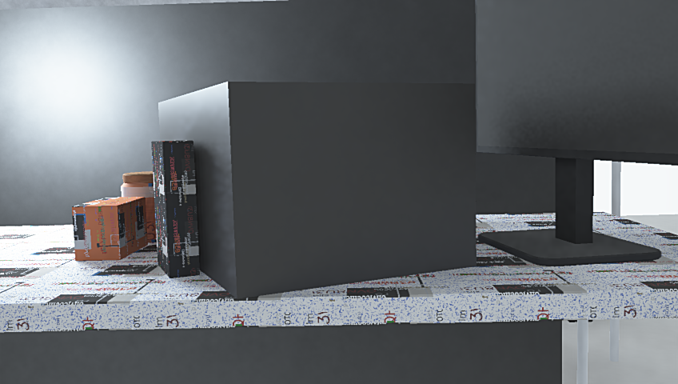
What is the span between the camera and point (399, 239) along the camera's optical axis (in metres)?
0.744

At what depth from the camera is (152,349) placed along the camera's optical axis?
1596 millimetres

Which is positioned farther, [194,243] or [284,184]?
[194,243]

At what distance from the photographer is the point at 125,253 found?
0.918 metres

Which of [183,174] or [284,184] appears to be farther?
[183,174]

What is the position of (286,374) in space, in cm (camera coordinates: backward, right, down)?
(-159.5, -12.8, 44.5)

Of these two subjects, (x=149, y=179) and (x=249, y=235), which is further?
(x=149, y=179)

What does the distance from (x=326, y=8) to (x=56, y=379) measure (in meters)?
1.116

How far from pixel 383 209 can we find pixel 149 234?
46.2 centimetres

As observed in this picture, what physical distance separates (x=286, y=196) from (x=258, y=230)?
0.152 ft

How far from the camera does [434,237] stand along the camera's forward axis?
0.764 m

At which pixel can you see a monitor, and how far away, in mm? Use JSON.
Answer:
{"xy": [576, 107], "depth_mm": 831}

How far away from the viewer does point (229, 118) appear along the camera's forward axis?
0.650 meters

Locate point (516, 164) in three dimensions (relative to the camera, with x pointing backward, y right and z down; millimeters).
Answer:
(-1537, 418, -65)

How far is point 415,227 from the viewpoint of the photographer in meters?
0.752

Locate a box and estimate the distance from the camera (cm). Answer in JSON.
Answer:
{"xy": [175, 207], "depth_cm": 76.7}

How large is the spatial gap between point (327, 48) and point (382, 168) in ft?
2.803

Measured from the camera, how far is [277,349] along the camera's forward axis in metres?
1.590

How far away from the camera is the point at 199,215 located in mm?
798
